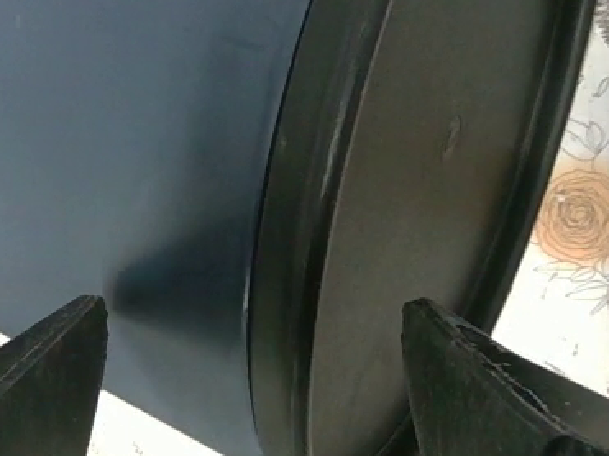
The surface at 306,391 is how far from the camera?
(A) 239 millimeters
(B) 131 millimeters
(B) 131 millimeters
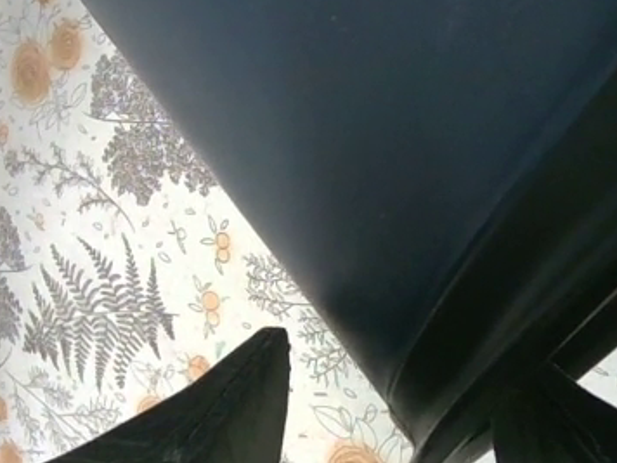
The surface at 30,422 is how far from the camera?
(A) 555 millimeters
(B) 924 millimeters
(A) 555 millimeters
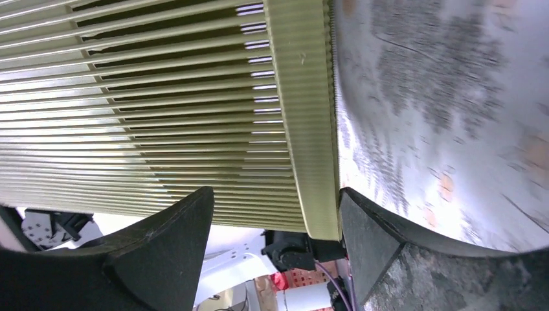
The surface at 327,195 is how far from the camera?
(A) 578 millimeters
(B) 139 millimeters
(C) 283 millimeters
(B) 139 millimeters
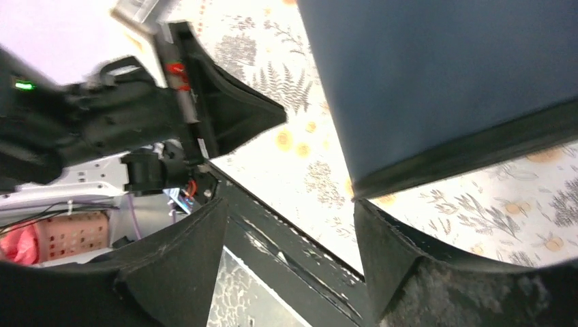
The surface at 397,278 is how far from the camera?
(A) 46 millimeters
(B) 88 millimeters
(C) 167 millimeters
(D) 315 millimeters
(B) 88 millimeters
